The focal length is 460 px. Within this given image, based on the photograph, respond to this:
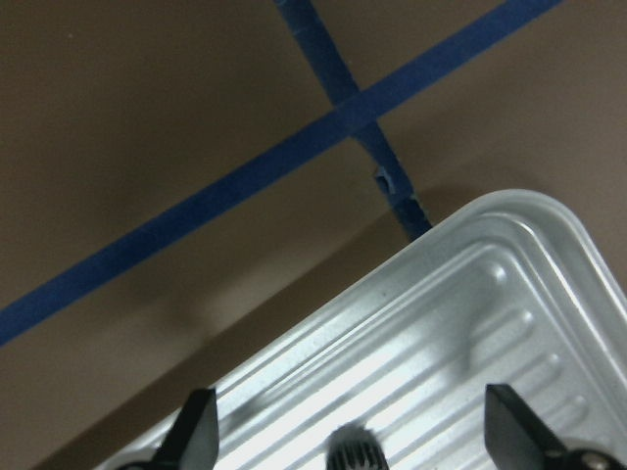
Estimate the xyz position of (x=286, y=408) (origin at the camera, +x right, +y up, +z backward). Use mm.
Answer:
(-9, -58, -154)

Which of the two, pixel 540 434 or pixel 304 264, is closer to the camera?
pixel 540 434

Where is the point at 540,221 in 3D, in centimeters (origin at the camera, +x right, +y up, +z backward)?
(7.4, 0.5, -14.8)

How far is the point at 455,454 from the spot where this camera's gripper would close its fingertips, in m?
0.043

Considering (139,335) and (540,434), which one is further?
(139,335)

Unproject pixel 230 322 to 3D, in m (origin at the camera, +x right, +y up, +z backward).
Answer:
(-0.028, -0.028, -0.150)

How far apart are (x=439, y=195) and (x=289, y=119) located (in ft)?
0.180

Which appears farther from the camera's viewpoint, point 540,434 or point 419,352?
point 419,352

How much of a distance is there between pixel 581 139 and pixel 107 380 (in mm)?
177

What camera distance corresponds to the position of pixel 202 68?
0.460 ft

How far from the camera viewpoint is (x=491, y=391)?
14.2 cm

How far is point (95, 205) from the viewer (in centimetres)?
14.2

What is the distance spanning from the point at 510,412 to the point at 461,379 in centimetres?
3.1

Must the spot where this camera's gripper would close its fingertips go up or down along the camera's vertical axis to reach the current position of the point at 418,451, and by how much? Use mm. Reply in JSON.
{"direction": "down", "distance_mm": 18}

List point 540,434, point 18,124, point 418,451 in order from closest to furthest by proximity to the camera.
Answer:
point 540,434 < point 18,124 < point 418,451

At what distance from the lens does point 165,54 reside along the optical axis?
5.47 inches

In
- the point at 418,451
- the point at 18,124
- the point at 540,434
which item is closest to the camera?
the point at 540,434

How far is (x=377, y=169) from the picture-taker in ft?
0.486

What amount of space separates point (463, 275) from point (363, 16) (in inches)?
3.56

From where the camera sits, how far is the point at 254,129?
14.4 cm

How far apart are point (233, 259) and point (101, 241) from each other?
4.2 cm

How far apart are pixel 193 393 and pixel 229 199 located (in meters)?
0.062

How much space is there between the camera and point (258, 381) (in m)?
0.151

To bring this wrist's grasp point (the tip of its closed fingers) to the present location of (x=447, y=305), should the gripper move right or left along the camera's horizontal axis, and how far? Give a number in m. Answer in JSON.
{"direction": "right", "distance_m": 0.033}

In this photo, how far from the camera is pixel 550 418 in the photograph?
0.535 feet

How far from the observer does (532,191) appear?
139mm

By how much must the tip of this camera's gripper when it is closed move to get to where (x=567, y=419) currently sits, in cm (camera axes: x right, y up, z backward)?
(7.9, -0.9, -0.3)
